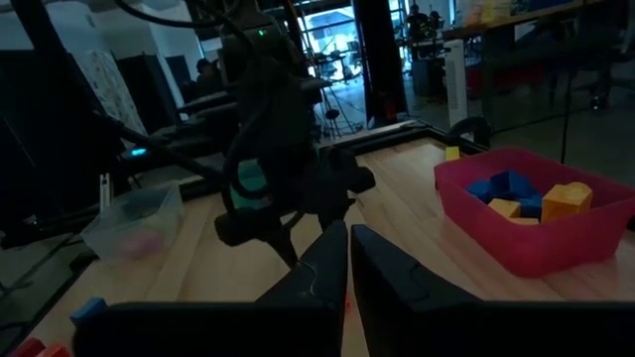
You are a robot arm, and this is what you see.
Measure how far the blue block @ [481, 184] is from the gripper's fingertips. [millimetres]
397 mm
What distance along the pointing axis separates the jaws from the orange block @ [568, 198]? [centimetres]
19.3 cm
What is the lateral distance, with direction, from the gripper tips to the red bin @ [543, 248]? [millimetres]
Right by 195 mm
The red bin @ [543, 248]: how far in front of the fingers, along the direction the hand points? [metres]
0.160 m
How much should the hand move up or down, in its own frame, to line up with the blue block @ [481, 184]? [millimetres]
Down by 106 mm
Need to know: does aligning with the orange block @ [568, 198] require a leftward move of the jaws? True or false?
False
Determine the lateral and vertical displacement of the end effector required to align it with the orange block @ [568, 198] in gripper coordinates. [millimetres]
Right by 232 mm and down by 71 mm
